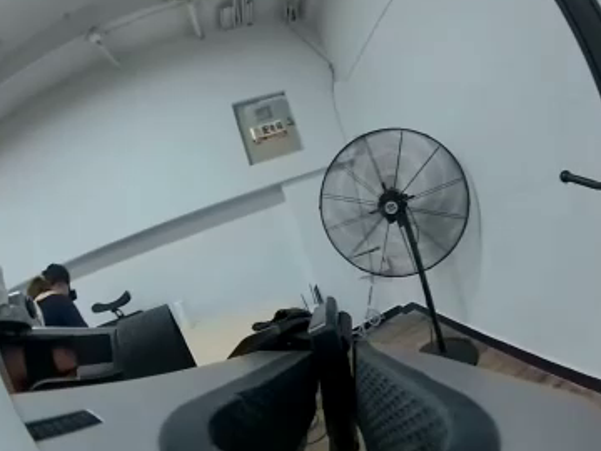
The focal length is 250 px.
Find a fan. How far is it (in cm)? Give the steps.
Pixel: (396, 189)
Edges: (339, 250), (456, 244)
Size in the image = sqrt((456 - 339)^2 + (250 - 244)^2) = 117 px
True size ≈ 70.6 cm
Depth = focal length * true size / size in the image = 250 * 70.6 / 117 = 150.9 cm
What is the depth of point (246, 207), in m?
2.246
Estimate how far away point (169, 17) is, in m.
1.807
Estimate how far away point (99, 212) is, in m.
1.820
